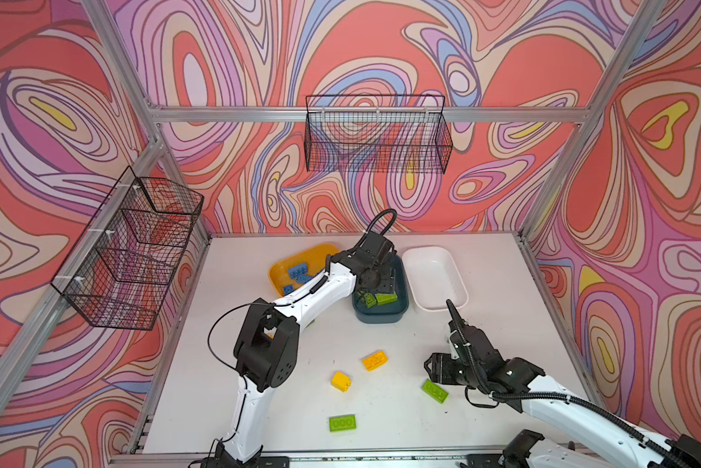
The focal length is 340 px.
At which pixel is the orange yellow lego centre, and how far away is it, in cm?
(371, 362), 91.6 cm
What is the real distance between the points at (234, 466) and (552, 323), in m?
0.933
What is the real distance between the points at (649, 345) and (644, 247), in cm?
22.1
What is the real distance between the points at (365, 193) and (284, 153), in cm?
30.1
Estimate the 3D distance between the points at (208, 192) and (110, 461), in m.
0.790
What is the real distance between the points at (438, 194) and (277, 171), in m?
0.556
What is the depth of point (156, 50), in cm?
82.4
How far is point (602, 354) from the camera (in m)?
0.907
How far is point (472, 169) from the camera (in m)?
1.096
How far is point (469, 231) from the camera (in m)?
1.291
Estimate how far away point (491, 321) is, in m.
1.013
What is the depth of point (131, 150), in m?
0.878
